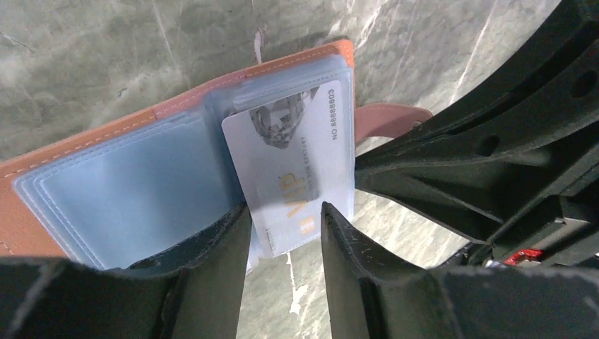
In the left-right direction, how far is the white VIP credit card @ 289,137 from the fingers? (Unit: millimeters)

My estimate is 2 millimetres right.

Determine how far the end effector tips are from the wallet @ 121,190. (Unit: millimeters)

71 millimetres away.

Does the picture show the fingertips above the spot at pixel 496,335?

Yes.

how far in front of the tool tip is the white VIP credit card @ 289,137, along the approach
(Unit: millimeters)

Around 13 millimetres to go.

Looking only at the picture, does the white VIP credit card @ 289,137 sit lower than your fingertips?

No.

